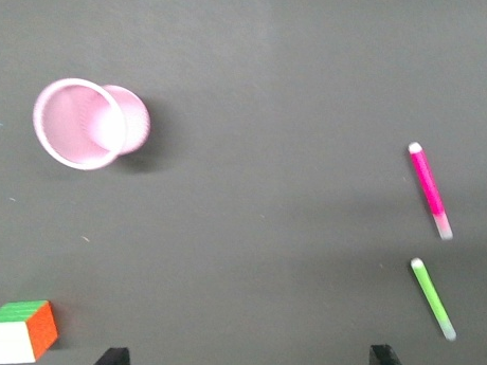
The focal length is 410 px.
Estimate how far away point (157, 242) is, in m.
0.551
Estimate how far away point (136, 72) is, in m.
0.491
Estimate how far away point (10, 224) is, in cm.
54.5
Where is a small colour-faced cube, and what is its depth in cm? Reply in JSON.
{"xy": [20, 331], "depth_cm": 52.4}
